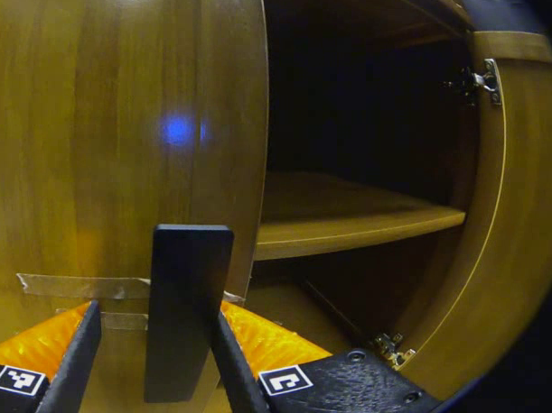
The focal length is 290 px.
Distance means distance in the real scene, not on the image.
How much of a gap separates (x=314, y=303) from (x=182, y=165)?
50.8 centimetres

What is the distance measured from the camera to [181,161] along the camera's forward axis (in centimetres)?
12.3

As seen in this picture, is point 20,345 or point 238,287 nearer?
point 20,345

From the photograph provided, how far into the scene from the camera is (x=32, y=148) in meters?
0.088

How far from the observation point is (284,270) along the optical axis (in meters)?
0.659

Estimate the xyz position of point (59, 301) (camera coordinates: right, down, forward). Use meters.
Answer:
(-0.110, 0.065, 0.117)

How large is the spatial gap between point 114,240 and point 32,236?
4.2cm

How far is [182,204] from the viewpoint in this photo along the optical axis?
0.130 metres

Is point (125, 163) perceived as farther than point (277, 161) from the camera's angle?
No

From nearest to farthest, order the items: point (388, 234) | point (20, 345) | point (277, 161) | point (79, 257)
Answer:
point (20, 345) < point (79, 257) < point (388, 234) < point (277, 161)

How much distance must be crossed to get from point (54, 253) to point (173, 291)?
0.066m

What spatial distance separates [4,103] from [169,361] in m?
0.161

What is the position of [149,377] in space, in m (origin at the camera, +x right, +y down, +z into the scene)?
(-0.054, 0.107, 0.120)

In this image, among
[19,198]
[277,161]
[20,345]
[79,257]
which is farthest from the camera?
[277,161]

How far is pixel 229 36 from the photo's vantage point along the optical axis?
0.113 metres

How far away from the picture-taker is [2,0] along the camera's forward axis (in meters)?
0.051

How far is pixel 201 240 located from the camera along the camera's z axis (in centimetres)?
10.3

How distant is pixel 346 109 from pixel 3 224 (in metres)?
0.479

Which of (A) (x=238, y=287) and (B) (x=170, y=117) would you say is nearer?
(B) (x=170, y=117)

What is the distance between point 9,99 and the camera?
0.245ft

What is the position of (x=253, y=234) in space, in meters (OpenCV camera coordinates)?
(-0.011, 0.016, 0.143)

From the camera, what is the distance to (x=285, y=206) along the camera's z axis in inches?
9.92

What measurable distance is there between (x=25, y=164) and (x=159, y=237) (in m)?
0.073
